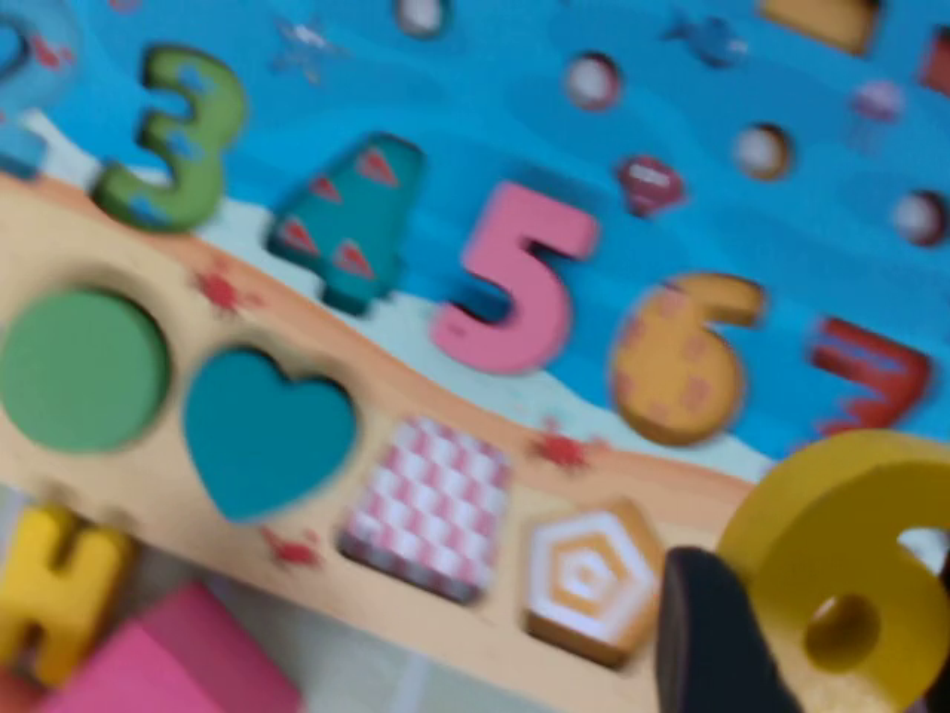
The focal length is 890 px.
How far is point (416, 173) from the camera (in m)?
0.194
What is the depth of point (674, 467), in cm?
19.5
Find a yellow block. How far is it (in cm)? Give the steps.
Location: (852, 612)
Opposite edges: (736, 571), (928, 571)
Apparent size = 928 - 736 = 192 px
Actual size ~ 2.3 cm
Distance from the camera = focal length * actual size / apparent size = 890 * 2.3 / 192 = 10.7 cm
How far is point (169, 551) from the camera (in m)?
0.196
